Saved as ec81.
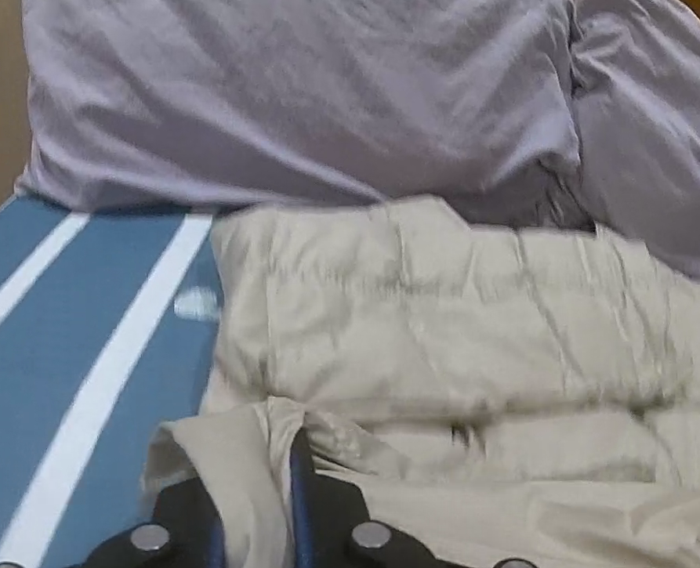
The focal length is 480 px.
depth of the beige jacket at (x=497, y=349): 28.8 cm.
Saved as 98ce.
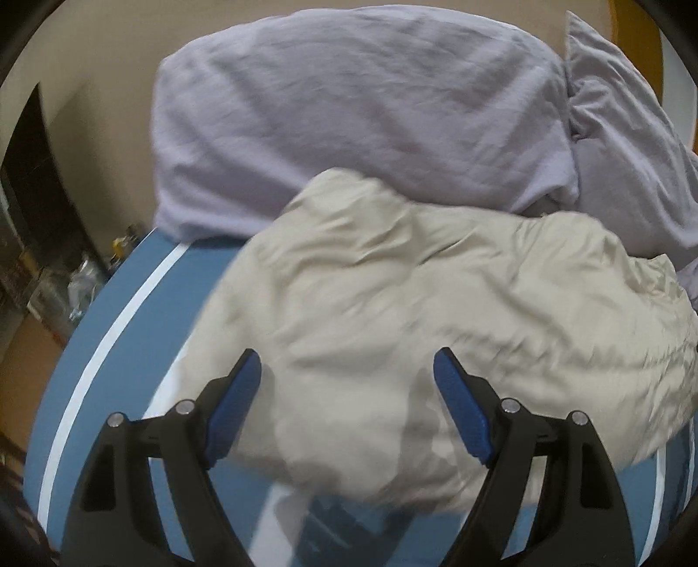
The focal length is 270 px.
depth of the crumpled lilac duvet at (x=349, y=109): 23.2 cm.
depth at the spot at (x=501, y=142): 22.7 cm.
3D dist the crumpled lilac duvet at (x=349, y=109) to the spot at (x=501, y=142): 16.8 cm.
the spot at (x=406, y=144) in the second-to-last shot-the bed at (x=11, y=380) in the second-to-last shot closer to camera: The bed at (x=11, y=380) in the second-to-last shot.
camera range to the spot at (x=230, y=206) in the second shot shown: 30.8 cm.
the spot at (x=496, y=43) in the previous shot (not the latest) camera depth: 44.9 cm.
